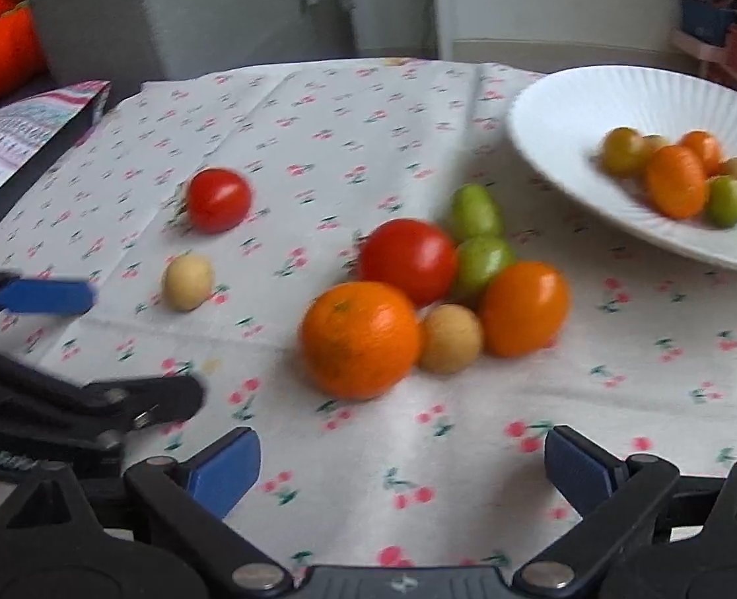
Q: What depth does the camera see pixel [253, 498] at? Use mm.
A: 158
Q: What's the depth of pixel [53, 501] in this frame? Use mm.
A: 72
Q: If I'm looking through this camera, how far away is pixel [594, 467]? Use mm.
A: 97
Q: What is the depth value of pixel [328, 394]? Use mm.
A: 184
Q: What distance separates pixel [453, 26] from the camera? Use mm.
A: 1170
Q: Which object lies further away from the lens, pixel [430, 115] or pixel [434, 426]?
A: pixel [430, 115]
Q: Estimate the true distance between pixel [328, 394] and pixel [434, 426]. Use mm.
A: 42
